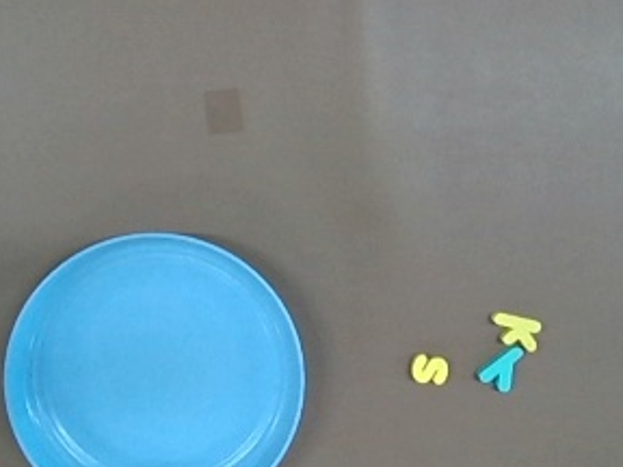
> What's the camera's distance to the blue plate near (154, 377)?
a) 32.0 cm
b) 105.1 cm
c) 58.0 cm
c
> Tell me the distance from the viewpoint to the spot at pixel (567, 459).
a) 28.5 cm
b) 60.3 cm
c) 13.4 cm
b
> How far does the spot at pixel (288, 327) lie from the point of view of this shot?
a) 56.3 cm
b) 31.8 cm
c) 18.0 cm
a
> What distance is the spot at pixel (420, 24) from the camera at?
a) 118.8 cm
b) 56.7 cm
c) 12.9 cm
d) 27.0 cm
b
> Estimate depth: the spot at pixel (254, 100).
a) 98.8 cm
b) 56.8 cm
b
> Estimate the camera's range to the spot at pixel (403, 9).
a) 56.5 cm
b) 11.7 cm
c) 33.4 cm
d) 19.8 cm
a
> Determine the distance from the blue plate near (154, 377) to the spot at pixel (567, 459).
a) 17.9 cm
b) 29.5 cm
b
